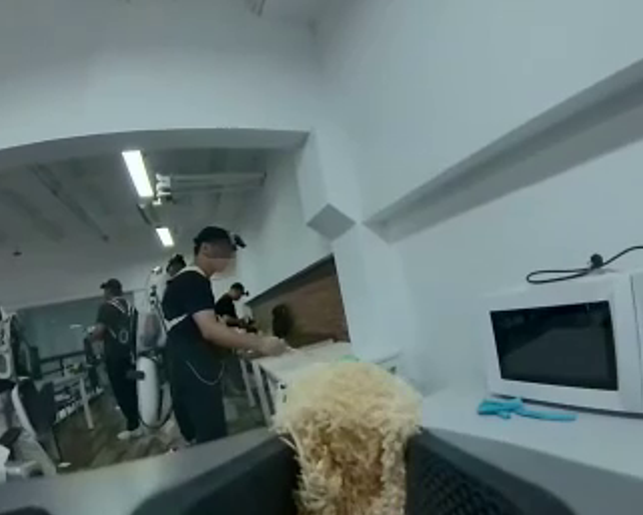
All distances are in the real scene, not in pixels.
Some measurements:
Please compute the straight-line distance between point (x=515, y=209) and point (x=553, y=357). Use a full sentence. Answer: The estimated distance from point (x=553, y=357) to point (x=515, y=209) is 0.686m.
Point (x=515, y=209) is it farther from camera than point (x=531, y=109)? Answer: Yes
From this vantage point, how far off is point (x=483, y=285)? Use a full sentence. Answer: Measured from the camera, point (x=483, y=285) is 1.142m away.
Depth reading at point (x=245, y=175)? Use a full sentence. Answer: In camera coordinates, point (x=245, y=175) has a depth of 3.690m.
From the camera's point of view, is point (x=517, y=391) or point (x=553, y=357) farther away? Use a full sentence. Answer: When point (x=553, y=357) and point (x=517, y=391) are compared by camera distance, the farther is point (x=517, y=391).
I want to know how far point (x=483, y=285) is from point (x=245, y=175). Use a full sentence. Answer: The 3D distance between point (x=483, y=285) and point (x=245, y=175) comes to 3.230m.
Point (x=611, y=139) — depth? Use a full sentence. Answer: The camera is separated from point (x=611, y=139) by 0.622m.
